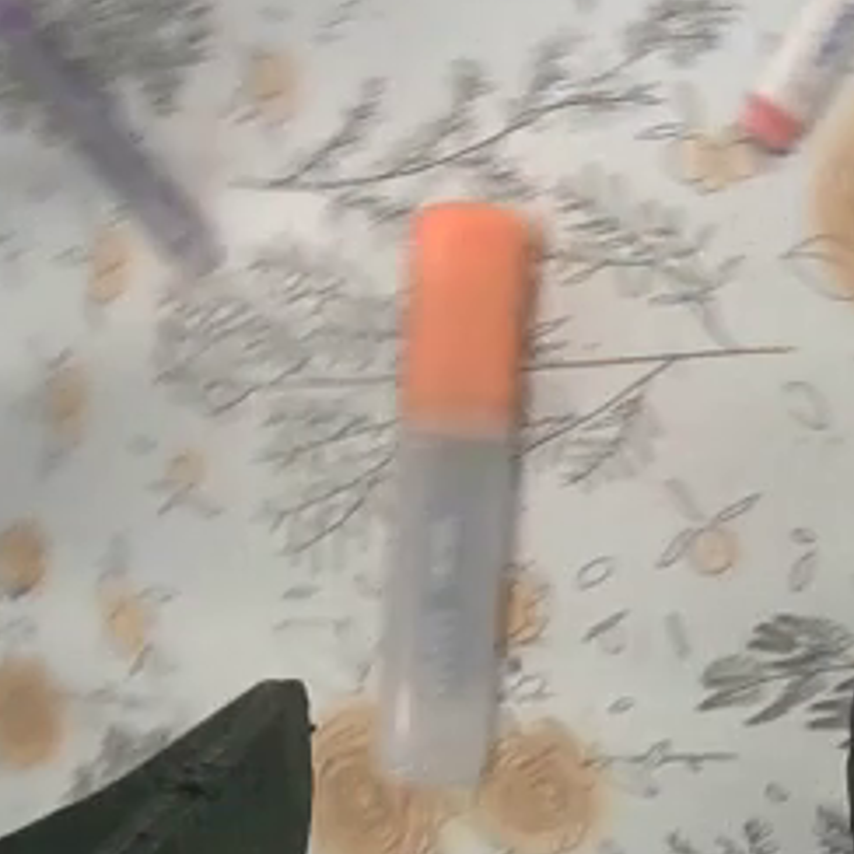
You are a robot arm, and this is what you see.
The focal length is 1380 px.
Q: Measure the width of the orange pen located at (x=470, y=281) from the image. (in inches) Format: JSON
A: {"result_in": 1.0}
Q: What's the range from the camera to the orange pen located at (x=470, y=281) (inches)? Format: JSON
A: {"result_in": 10.6}
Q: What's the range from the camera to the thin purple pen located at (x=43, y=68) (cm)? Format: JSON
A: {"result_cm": 33.5}
